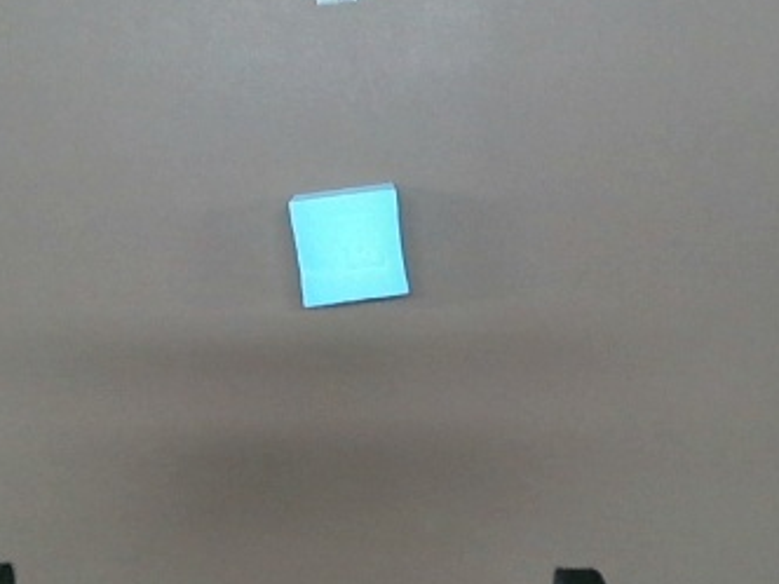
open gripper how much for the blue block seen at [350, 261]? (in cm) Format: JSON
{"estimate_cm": 5.7}
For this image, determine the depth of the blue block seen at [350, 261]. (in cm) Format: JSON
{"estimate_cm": 50.8}
